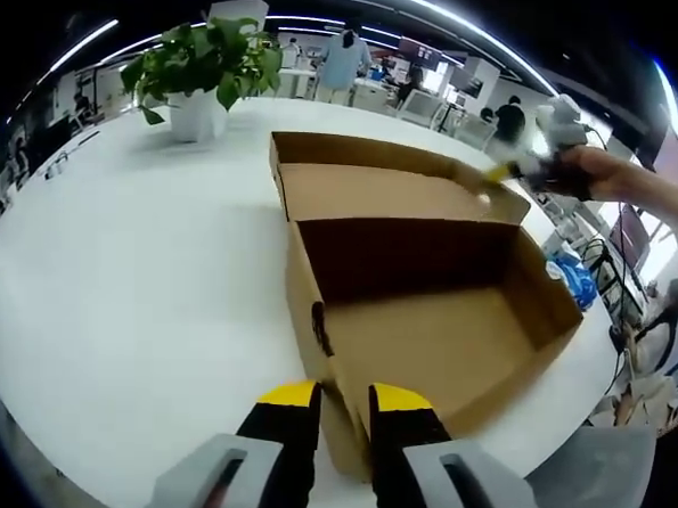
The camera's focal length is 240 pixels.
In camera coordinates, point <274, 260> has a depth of 24 centimeters.
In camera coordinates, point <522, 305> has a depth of 23 centimeters.
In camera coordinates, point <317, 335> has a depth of 11 centimeters.
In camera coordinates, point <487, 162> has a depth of 87 centimeters.
